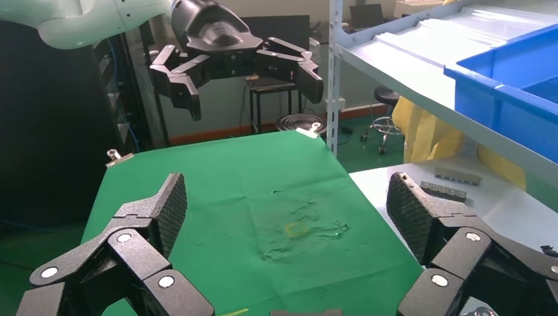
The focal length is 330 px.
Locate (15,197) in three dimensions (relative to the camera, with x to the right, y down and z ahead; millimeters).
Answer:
(-1510, 225, 1788)

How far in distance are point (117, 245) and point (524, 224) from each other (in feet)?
3.018

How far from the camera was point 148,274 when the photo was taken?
84 millimetres

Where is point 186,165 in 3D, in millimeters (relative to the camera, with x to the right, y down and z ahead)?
(-248, 20, 855)

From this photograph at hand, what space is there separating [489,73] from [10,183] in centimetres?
221.8

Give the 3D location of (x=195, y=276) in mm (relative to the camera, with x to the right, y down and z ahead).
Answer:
(-145, 204, 548)

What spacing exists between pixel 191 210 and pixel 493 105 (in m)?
0.570

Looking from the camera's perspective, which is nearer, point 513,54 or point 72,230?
point 513,54

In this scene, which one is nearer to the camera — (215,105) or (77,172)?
(77,172)

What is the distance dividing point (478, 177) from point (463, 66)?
0.625 metres

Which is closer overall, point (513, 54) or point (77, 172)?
point (513, 54)

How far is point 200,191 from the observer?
2.482ft

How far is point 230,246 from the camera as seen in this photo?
60.4cm

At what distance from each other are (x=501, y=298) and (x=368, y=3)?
2.878 metres

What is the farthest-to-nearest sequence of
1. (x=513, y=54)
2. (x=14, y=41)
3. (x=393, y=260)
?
(x=14, y=41) → (x=393, y=260) → (x=513, y=54)

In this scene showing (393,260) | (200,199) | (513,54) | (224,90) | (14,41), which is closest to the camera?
(513,54)

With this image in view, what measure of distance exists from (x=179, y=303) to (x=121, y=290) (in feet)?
0.119

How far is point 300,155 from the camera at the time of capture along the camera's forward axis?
877 mm

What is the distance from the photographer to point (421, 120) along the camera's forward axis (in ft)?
3.365

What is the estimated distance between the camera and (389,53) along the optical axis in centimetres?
65.9

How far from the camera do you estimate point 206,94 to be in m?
2.633

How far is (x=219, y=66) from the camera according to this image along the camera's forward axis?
13.59 inches

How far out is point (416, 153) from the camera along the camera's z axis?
3.433ft
